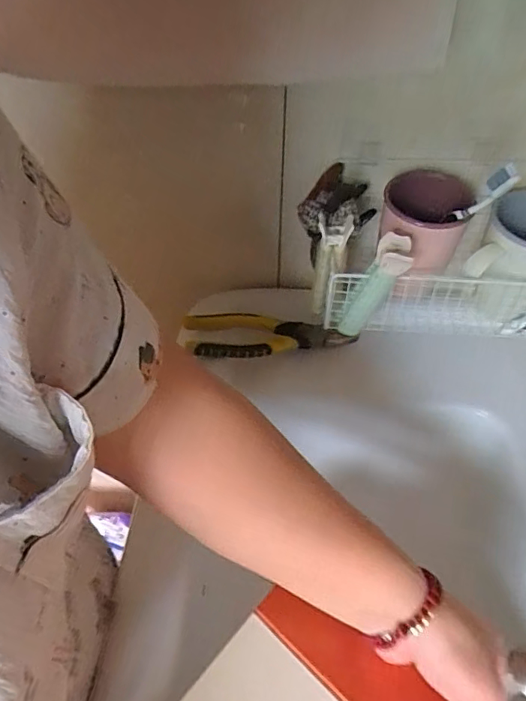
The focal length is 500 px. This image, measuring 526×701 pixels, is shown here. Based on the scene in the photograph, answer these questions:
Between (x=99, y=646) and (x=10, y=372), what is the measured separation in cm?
28.5

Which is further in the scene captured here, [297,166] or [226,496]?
[297,166]

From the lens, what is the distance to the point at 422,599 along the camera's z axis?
0.996 feet

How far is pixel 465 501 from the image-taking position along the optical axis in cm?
51.9

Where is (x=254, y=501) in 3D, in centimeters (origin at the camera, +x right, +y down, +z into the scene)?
(-0.5, 8.9, 30.0)

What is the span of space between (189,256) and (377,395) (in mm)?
284

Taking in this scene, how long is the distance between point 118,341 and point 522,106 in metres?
0.402

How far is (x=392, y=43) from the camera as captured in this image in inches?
11.28

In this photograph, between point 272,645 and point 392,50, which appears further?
point 272,645

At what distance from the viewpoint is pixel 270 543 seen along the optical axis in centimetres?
30.1

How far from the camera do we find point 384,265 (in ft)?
1.361

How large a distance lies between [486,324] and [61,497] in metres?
0.429

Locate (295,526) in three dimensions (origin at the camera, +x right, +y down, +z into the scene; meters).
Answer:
(0.019, 0.105, 0.303)

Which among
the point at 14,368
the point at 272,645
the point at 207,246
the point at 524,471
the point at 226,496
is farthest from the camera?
the point at 207,246

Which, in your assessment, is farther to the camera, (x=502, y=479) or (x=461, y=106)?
(x=502, y=479)

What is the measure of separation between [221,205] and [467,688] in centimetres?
46.9

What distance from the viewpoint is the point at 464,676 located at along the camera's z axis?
303 mm

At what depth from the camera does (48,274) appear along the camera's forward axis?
0.688ft

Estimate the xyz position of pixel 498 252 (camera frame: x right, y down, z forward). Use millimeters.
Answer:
(201, -84, 430)

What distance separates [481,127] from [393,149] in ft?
0.254

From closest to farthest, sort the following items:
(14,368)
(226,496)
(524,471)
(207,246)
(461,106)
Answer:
1. (14,368)
2. (226,496)
3. (461,106)
4. (524,471)
5. (207,246)

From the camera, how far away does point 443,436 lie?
536 millimetres

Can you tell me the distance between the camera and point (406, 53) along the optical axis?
30.1cm
